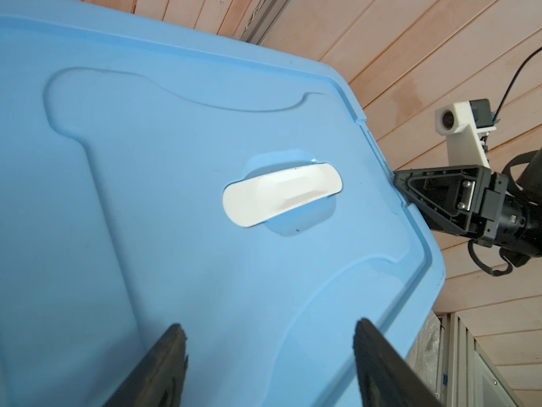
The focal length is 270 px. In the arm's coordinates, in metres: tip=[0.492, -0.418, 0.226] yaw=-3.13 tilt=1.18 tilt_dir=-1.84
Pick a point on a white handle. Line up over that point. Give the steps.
White handle: at (262, 197)
Spot straight below the gripper: (227, 348)
Error right in the image ≈ 0.014 m
Error up in the image ≈ 0.072 m
Image right, in the arm's axes = (cos(yaw), sin(yaw)) = (cos(-3.13), sin(-3.13)) = (-1.000, -0.012)
Image up, in the arm's axes = (-sin(yaw), cos(yaw)) = (0.012, -1.000)
Move = error right * image right + error up * image up = 0.014 * (-1.000, -0.012) + 0.072 * (0.012, -1.000) = (-0.013, -0.072) m
Target = tip + move = (0.492, -0.418) + (-0.013, -0.072) = (0.479, -0.490) m
Length of the move = sqrt((-0.013)^2 + (-0.072)^2) = 0.073 m
Lined up before the move (within 0.02 m)? 0.073 >= 0.02, so no
